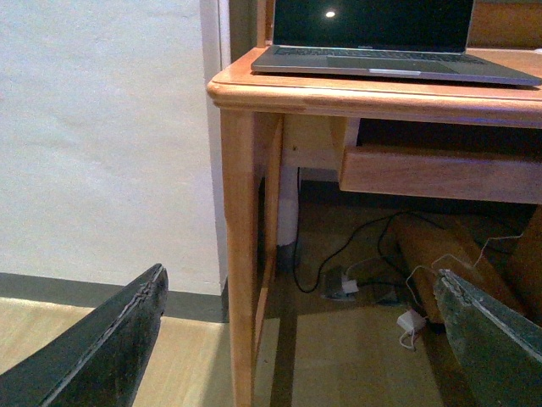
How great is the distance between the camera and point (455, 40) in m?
0.499

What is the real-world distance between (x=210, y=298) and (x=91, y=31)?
65.9cm

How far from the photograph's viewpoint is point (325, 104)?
12.29 inches

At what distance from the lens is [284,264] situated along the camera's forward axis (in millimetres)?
1142

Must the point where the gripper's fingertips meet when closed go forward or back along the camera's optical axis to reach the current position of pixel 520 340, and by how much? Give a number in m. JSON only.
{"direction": "back", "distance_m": 0.031}

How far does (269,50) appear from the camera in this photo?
0.470 m

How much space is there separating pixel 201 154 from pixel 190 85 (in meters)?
0.136

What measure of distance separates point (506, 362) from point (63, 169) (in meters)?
0.843

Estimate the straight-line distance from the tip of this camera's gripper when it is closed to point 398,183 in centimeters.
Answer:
29.5

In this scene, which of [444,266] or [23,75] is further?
[444,266]

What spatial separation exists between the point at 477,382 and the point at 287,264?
3.506 feet

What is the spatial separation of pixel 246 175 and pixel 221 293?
59.8 centimetres

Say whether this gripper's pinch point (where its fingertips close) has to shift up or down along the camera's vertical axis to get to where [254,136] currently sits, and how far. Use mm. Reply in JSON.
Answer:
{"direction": "up", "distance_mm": 98}

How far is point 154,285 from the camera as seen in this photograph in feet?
0.295

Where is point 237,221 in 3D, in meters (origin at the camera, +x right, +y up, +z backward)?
(-0.041, -0.017, -0.419)

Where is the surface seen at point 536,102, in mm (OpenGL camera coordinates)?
(238, 95, -300)

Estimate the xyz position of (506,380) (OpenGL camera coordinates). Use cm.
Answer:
(5.3, -3.8, -7.5)

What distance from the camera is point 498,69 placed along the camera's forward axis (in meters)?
0.368

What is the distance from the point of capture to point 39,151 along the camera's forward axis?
2.357ft

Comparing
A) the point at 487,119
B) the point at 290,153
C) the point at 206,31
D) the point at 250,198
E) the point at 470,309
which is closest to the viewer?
the point at 470,309

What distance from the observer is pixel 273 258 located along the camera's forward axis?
1058 mm

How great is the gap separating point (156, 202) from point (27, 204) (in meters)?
0.326

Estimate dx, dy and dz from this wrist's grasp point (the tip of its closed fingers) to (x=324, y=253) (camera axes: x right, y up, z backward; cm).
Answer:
(19.3, -14.9, -116.3)

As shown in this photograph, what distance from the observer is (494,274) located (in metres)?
1.027

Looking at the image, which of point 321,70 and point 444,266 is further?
point 444,266

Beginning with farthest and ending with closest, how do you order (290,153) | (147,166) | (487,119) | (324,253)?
(324,253) > (290,153) > (147,166) > (487,119)

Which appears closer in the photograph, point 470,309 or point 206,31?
point 470,309
